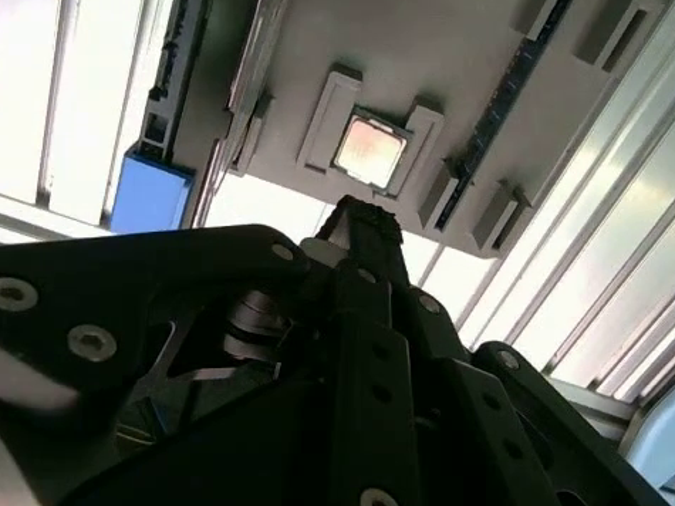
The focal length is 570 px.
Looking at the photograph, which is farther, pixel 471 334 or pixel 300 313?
pixel 471 334

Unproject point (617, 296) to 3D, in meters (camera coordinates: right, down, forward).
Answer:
(0.185, 0.029, 0.375)

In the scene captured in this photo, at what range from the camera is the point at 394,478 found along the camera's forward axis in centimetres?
6.9

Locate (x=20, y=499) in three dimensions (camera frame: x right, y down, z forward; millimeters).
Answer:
(-37, 29, 63)

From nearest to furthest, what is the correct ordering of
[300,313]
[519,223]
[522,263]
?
[300,313] → [519,223] → [522,263]

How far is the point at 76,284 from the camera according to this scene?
0.08 metres

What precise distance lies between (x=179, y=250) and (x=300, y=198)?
0.813 feet

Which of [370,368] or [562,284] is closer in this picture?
[370,368]

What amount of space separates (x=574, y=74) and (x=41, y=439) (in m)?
0.30

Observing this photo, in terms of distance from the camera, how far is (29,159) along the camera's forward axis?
332mm

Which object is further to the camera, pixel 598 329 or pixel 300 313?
pixel 598 329

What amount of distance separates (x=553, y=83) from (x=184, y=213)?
218 mm

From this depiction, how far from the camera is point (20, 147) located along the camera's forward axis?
328 millimetres

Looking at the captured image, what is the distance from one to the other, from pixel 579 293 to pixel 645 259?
1.78 inches

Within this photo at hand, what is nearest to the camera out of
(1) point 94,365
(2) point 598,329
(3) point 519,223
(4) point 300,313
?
(1) point 94,365

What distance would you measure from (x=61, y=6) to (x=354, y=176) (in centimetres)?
17.7

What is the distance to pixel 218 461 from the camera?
0.07 metres

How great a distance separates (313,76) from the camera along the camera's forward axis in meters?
0.30

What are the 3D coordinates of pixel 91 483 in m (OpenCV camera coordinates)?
(-0.026, 0.025, 0.059)

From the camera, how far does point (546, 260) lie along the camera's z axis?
1.192 ft

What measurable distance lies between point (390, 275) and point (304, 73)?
19.2 cm

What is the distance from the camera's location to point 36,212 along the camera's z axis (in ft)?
1.14

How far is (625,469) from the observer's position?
9.7 cm
